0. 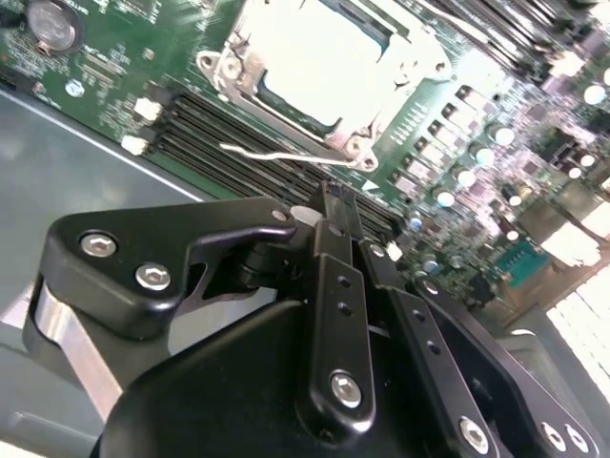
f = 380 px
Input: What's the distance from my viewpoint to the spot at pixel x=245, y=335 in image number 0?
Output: About 7.5 centimeters.
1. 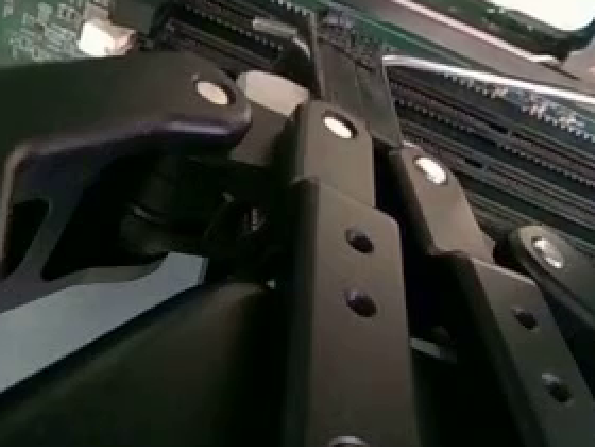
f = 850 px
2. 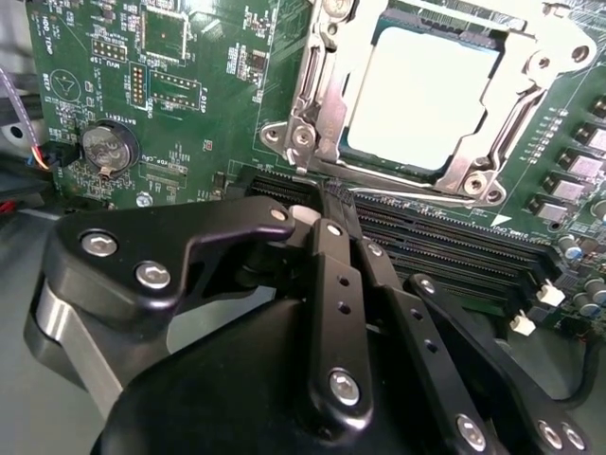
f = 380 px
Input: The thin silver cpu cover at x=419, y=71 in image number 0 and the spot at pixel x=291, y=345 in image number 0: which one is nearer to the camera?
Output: The spot at pixel x=291, y=345 in image number 0.
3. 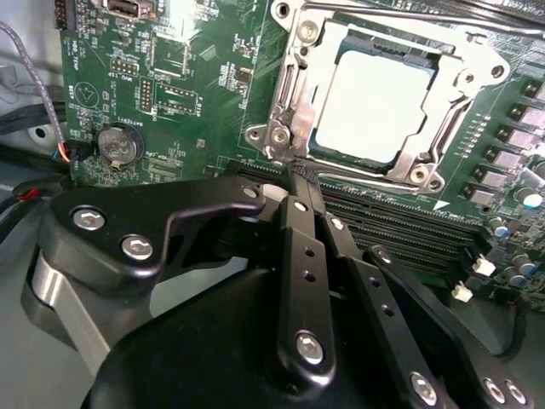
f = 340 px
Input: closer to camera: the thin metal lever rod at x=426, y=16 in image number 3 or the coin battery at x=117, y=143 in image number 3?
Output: The thin metal lever rod.
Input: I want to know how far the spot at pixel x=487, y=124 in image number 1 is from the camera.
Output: About 16.8 centimeters.
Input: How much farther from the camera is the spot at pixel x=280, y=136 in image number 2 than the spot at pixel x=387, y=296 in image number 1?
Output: 5.8 centimeters.
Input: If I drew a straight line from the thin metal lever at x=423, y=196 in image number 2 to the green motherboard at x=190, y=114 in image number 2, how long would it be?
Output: About 10.1 centimeters.
